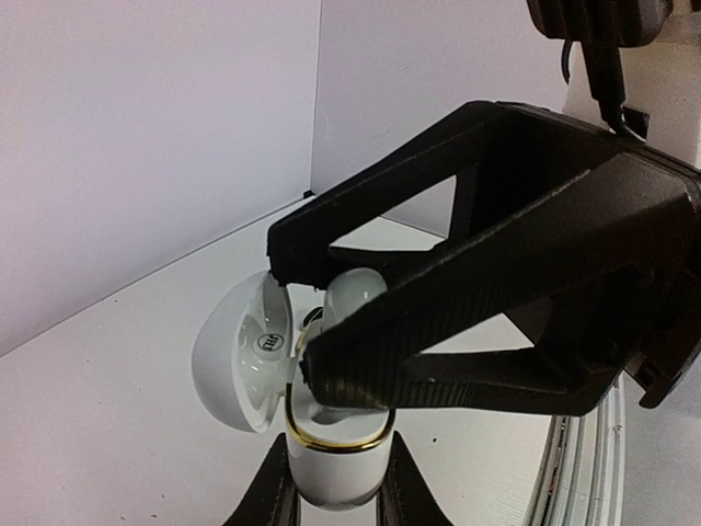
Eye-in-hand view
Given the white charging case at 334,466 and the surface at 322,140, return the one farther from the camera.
The surface at 322,140, it's more distant.

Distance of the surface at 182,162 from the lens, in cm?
Approximately 66 cm.

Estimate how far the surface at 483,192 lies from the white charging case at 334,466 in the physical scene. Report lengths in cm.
About 8 cm apart.

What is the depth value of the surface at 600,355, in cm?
It's roughly 7 cm from the lens.

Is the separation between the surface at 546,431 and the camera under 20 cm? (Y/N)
N

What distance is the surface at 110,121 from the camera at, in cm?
Looks like 50 cm.

